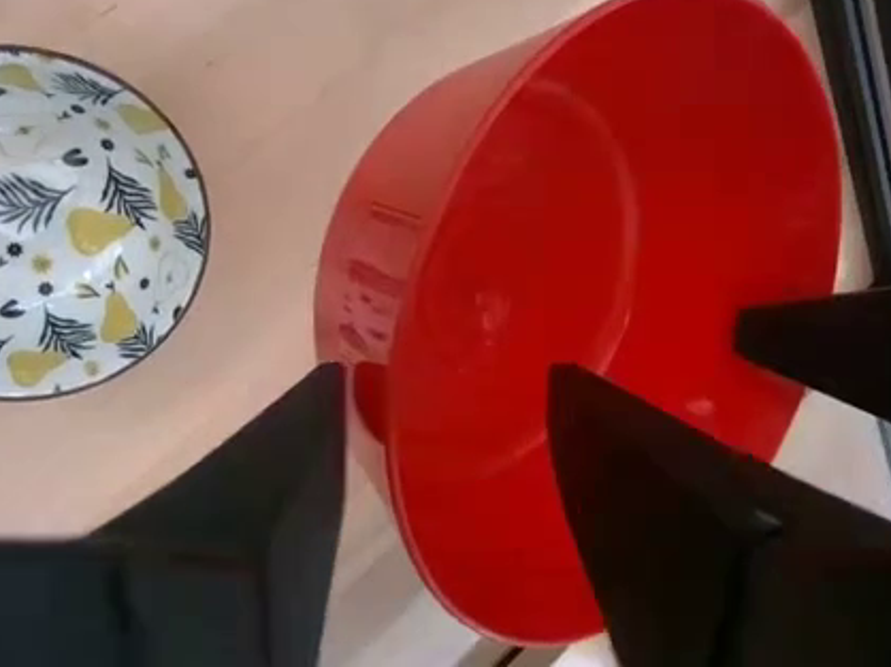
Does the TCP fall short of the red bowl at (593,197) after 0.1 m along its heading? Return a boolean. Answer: false
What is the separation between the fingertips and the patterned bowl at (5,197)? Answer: Something like 0.22 m.
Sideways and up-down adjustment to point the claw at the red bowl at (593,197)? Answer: The offset is 0.04 m right and 0.02 m up.
